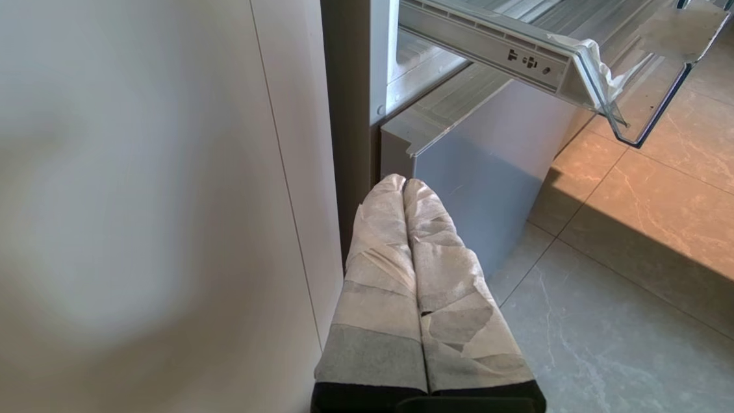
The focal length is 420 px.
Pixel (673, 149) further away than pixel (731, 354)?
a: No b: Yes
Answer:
b
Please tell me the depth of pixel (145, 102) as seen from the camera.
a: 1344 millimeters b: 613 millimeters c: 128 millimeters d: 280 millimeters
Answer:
d
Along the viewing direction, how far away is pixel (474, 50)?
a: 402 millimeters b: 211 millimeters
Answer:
a
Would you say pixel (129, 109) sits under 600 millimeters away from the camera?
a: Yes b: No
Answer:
a
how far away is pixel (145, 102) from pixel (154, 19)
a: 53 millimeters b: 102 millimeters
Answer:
a
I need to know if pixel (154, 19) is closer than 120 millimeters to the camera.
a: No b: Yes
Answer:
a
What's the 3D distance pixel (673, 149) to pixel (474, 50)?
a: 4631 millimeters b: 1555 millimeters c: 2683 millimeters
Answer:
b
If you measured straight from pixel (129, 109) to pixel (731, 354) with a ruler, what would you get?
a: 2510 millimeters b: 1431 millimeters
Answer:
b
